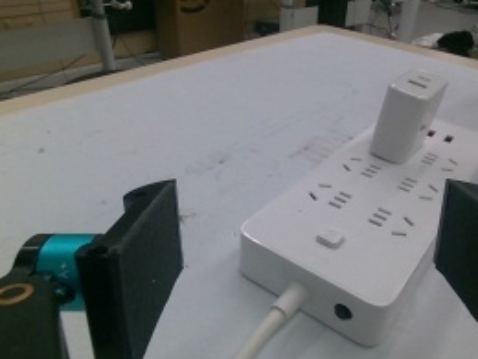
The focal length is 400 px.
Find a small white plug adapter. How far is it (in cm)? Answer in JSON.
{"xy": [416, 91], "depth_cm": 25.0}
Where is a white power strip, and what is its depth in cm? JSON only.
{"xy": [341, 238], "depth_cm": 20.2}
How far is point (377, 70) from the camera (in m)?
0.549
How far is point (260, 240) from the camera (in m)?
0.202
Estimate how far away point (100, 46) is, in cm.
194.2
